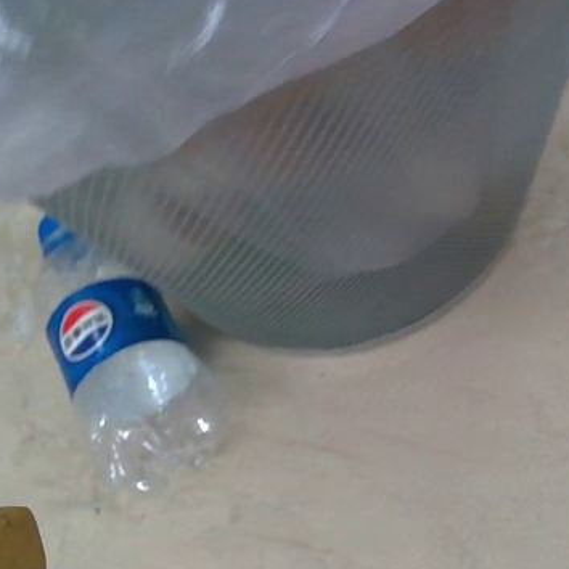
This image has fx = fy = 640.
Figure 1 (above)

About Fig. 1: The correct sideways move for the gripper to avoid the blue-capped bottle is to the right.
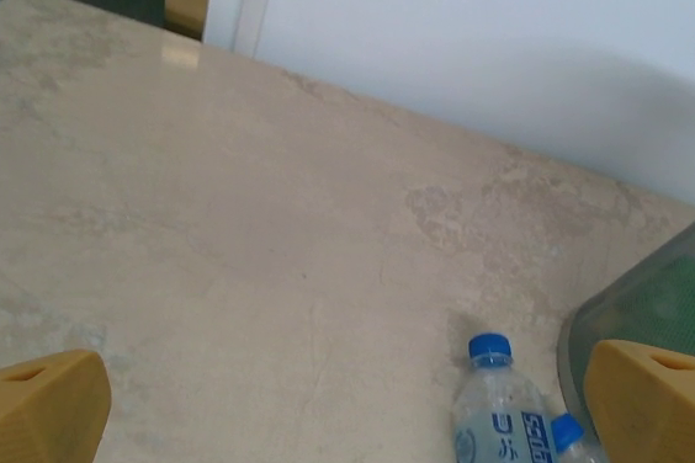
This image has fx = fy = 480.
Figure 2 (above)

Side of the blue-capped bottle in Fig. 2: right.
